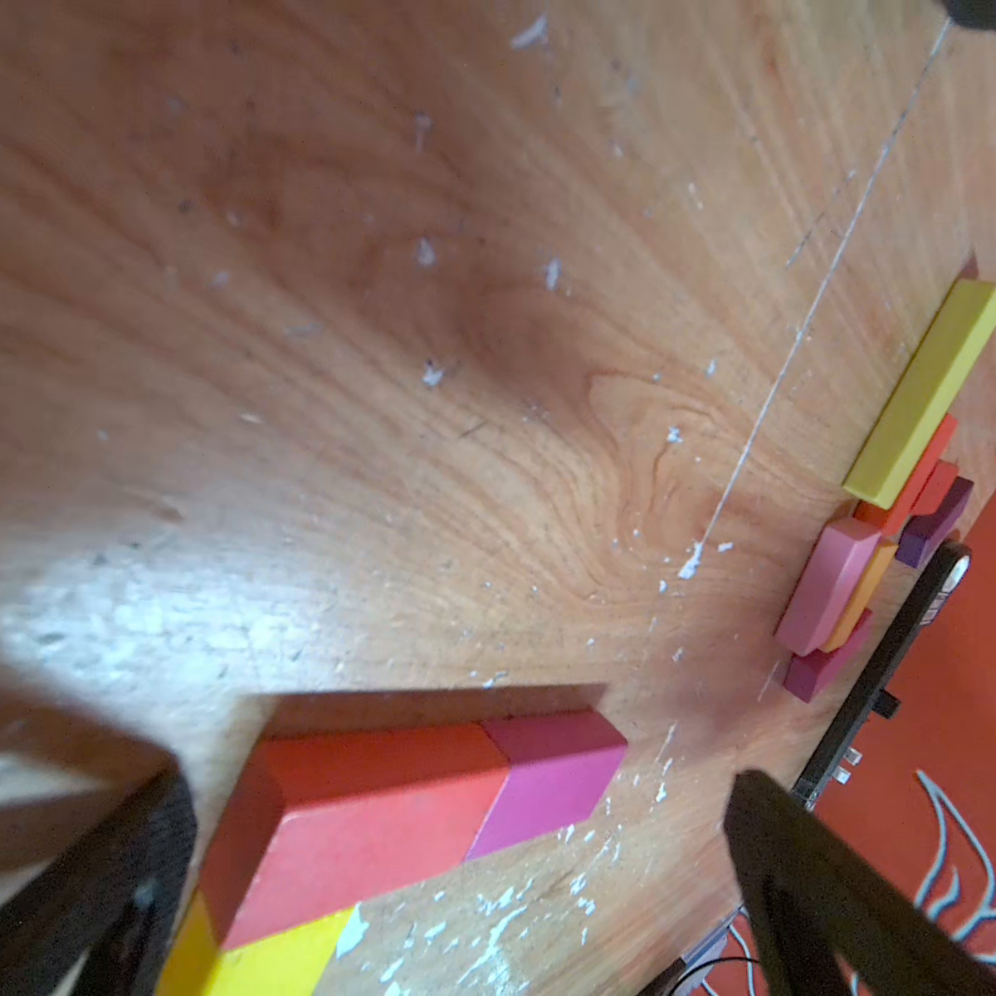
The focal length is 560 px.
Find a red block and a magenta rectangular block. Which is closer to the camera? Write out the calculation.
Red block: pixel (356, 814), depth ≈ 10.3 cm
Magenta rectangular block: pixel (849, 541), depth ≈ 24.4 cm
Depths: 10.3 < 24.4
Answer: red block
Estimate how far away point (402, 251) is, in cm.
8.0
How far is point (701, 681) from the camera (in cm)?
23.6
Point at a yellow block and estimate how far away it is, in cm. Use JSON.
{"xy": [970, 313], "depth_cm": 22.1}
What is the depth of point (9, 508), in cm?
6.4
